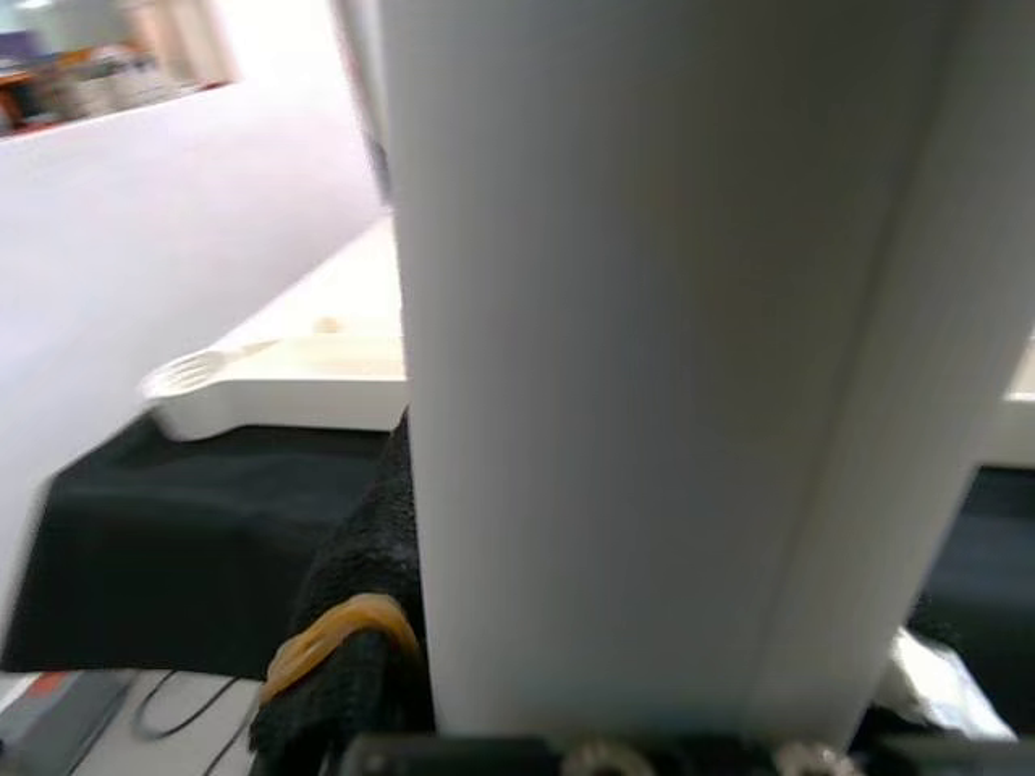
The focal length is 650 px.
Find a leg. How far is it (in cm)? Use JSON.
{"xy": [680, 358], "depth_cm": 4.8}
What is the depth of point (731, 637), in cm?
6.1
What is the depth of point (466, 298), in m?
0.05
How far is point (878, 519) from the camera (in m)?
0.06
